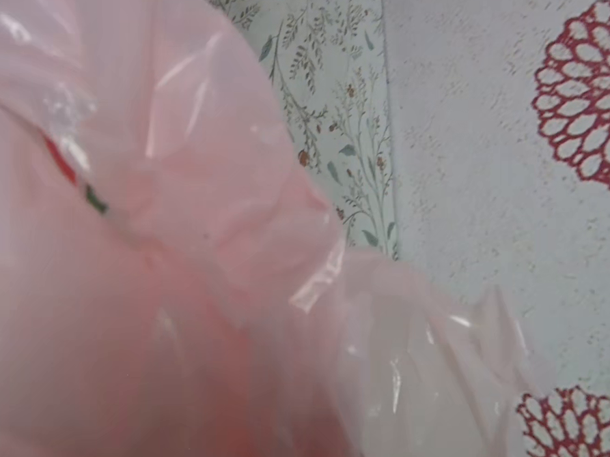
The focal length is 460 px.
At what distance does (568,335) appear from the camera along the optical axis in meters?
0.49

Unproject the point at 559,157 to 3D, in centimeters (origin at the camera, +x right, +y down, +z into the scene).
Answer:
(28.3, -7.6, 50.0)

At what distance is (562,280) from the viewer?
498 millimetres

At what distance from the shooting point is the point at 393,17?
2.100 ft

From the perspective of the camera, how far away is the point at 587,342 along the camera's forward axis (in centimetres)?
48.3

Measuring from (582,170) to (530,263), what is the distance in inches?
4.31

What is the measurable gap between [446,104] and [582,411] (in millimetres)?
347

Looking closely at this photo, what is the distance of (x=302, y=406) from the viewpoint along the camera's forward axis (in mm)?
89

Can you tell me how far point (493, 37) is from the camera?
547 millimetres

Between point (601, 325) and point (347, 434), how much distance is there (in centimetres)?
49.1

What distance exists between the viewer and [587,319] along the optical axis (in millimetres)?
483

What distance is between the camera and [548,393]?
50.7 centimetres

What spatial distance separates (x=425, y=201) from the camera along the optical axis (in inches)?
23.67

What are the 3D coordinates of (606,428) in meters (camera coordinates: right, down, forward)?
(0.291, 0.174, 0.472)

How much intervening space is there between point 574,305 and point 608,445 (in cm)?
12.0

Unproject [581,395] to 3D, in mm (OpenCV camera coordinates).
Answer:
(277, 151, 486)

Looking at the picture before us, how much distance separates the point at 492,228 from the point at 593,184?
116mm
